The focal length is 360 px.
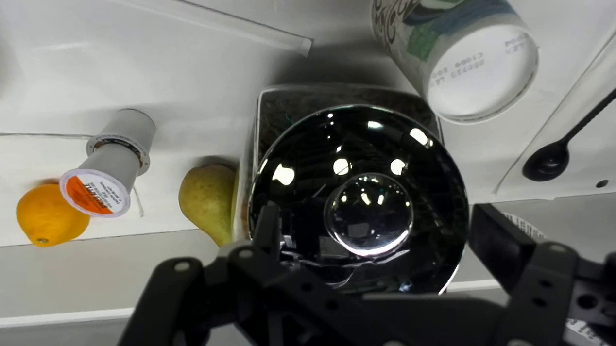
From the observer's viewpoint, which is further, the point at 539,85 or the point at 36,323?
the point at 36,323

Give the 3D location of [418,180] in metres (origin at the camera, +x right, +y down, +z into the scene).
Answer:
(0.063, 0.004, 0.203)

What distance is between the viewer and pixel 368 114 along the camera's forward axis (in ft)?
0.672

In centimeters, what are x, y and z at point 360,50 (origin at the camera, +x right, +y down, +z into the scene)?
(4.4, -10.3, 29.9)

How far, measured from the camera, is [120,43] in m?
0.288

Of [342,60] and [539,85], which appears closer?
[342,60]

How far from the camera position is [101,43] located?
0.287 metres

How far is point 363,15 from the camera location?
27.9 centimetres

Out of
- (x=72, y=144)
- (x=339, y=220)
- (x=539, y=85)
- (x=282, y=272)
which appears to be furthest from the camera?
(x=72, y=144)

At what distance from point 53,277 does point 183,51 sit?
32.5cm

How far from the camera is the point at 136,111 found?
33.1 cm

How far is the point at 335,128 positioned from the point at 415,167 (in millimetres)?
51

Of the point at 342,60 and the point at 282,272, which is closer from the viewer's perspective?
the point at 282,272

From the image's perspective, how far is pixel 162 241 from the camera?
44.7cm

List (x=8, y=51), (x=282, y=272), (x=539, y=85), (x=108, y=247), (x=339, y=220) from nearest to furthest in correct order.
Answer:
(x=282, y=272)
(x=339, y=220)
(x=8, y=51)
(x=539, y=85)
(x=108, y=247)

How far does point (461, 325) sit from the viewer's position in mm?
86

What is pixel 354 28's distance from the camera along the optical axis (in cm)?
28.7

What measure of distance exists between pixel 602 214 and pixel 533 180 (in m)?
0.103

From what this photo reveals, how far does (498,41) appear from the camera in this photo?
18.3 cm

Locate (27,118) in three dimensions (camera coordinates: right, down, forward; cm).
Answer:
(-26.0, -5.1, 33.3)

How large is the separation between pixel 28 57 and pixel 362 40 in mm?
273

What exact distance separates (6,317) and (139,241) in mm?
149

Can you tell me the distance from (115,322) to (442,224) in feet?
1.206
